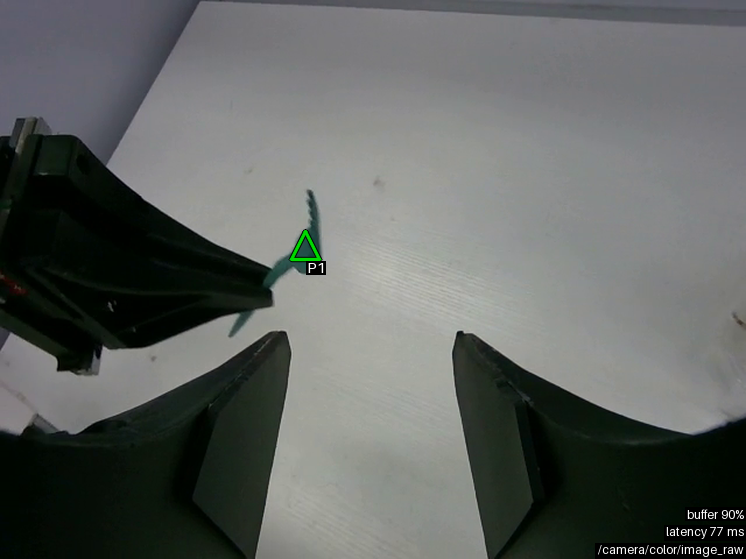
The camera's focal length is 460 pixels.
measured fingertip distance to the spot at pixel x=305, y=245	90 mm
